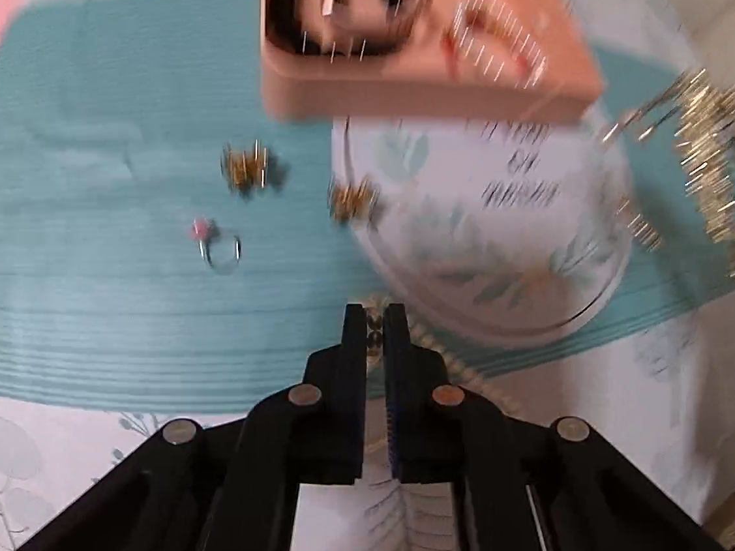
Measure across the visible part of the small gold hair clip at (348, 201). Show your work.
True span ~ 2.3 cm
Edge pixels: (328, 203), (377, 199)
Span in pixels = sqrt((377 - 328)**2 + (203 - 199)**2) = 49 px
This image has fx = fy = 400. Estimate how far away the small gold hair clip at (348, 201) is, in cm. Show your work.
Depth = focal length * true span / span in pixels = 400 * 2.3 / 49 = 18.8 cm
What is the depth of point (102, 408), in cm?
13.3
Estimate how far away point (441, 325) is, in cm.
18.0
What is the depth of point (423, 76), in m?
0.162
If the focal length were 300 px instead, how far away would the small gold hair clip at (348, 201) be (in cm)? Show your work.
Depth = focal length * true span / span in pixels = 300 * 2.3 / 49 = 14.1 cm
